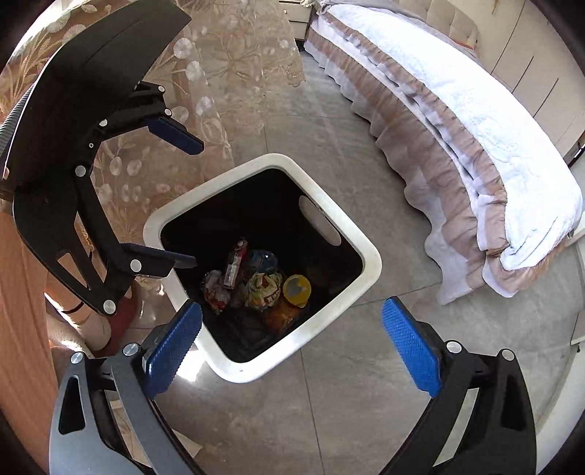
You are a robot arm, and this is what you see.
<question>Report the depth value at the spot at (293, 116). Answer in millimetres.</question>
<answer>807 millimetres.</answer>
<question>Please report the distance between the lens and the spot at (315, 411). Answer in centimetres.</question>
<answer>Looks like 38.2 centimetres.</answer>
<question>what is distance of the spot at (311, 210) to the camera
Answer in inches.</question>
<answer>Estimated at 11.5 inches.</answer>
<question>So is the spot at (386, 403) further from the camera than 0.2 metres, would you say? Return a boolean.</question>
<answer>true</answer>
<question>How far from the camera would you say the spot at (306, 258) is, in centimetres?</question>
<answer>Maybe 38.7 centimetres.</answer>
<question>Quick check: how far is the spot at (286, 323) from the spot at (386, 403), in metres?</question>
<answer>0.333 metres</answer>
